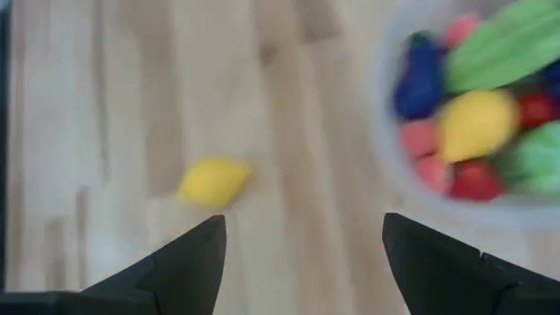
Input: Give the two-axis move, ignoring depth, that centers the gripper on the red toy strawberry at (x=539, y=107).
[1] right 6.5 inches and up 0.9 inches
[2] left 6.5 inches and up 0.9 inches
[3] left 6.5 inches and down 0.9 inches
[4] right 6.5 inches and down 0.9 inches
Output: 1
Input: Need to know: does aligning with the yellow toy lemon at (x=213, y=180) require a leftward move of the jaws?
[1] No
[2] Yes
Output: 2
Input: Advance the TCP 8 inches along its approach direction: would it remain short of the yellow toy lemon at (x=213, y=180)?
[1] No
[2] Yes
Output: 1
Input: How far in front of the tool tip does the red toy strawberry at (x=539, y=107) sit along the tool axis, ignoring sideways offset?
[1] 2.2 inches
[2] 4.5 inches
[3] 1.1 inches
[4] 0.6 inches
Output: 2
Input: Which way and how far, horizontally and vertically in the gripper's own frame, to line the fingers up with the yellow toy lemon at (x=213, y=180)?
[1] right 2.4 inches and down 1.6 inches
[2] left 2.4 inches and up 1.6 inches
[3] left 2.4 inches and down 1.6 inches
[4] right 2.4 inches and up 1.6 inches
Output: 3
